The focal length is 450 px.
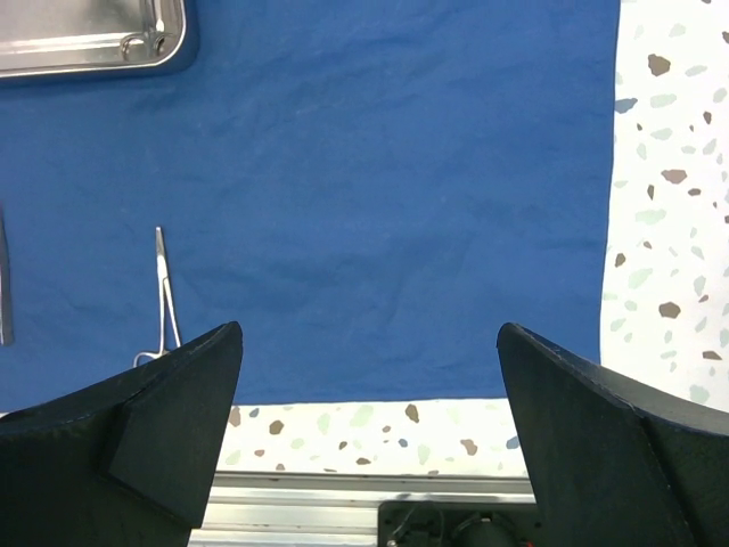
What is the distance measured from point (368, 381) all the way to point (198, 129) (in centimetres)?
25.6

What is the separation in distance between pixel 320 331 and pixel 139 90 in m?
0.245

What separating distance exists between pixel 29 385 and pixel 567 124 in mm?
521

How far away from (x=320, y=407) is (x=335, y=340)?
68mm

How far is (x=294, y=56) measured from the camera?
0.351 meters

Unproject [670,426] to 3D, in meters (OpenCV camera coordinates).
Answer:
(0.043, 0.021, 0.064)

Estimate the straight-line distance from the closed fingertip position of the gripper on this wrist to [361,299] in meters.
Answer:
0.235

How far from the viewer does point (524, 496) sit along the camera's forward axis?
0.422 m

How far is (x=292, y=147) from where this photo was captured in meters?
0.363

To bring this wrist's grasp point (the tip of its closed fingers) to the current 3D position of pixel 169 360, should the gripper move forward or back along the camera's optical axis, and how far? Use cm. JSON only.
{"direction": "back", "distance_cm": 4.2}

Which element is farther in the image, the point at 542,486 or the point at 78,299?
the point at 78,299

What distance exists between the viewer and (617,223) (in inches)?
14.75

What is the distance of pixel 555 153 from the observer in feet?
1.185

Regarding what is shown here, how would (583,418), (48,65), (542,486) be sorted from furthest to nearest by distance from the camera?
(48,65) → (542,486) → (583,418)

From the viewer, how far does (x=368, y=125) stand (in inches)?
14.13

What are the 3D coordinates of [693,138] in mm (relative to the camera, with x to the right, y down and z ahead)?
(261, -116, 361)

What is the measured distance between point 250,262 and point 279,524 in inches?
10.20

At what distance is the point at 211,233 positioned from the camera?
1.232ft

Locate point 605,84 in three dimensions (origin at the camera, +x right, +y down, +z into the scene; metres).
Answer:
(0.184, -0.155, 0.352)

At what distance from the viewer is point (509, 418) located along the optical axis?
410mm

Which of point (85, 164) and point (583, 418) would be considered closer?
point (583, 418)

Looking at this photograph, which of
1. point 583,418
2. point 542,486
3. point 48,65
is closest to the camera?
point 583,418

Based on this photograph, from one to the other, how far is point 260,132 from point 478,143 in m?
0.177

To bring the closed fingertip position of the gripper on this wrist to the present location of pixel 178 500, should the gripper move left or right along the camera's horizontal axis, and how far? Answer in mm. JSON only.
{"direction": "left", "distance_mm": 43}

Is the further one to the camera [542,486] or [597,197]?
[597,197]

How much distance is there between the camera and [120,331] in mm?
392

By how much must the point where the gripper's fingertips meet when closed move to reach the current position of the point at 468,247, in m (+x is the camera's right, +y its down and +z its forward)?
(0.081, -0.045, 0.226)
